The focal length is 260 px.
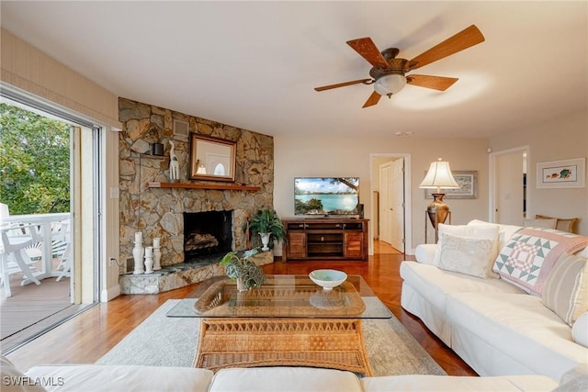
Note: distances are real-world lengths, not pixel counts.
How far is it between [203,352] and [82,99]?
2.44 m

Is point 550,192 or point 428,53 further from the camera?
point 550,192

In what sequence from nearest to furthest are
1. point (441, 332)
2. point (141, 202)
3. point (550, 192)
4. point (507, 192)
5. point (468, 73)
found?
1. point (441, 332)
2. point (468, 73)
3. point (141, 202)
4. point (550, 192)
5. point (507, 192)

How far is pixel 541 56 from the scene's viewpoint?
6.72 feet

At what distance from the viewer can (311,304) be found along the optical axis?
5.69ft

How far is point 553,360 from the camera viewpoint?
114 cm

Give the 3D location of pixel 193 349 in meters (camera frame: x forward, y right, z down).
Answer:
(1.91, -0.74, 1.13)

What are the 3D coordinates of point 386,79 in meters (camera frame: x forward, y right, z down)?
(1.92, 0.68, -0.86)

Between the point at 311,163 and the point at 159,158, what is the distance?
8.54 feet

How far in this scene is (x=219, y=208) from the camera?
4.00 metres

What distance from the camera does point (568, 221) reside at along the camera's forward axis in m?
3.45

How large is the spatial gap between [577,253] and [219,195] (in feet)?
12.4

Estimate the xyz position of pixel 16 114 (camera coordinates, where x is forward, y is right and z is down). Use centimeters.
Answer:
(242, -258, -76)

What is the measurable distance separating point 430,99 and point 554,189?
253 centimetres

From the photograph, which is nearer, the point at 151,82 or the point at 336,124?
the point at 151,82

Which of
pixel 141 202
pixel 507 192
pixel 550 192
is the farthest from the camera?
pixel 507 192

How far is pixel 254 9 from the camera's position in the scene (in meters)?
1.53

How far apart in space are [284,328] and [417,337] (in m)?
1.14

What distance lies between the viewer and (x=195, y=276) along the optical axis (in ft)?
10.8

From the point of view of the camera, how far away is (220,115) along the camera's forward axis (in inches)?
140

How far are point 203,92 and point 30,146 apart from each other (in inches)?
69.2

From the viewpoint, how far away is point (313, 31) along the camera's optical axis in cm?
172

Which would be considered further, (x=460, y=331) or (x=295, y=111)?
(x=295, y=111)
